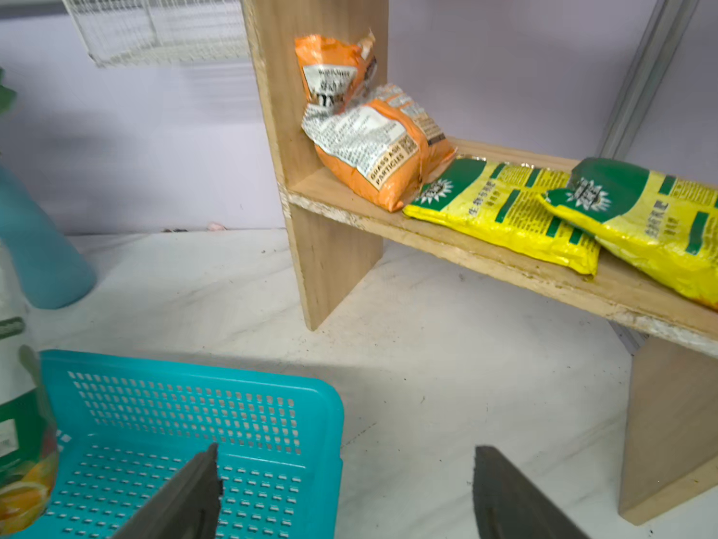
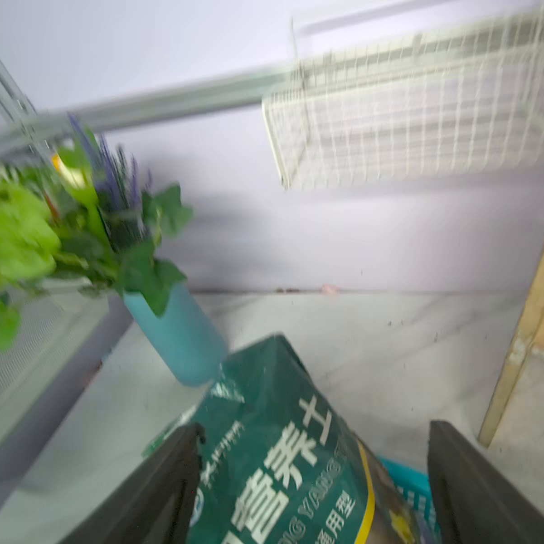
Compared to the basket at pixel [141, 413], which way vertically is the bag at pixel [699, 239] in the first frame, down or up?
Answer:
up
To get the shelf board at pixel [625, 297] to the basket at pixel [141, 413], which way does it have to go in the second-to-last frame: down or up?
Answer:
down
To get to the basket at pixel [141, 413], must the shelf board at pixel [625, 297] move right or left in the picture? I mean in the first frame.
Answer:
left
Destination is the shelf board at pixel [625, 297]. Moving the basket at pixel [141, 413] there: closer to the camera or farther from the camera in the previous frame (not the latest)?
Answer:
closer
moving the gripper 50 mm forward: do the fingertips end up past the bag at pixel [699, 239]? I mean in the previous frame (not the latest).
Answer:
No.
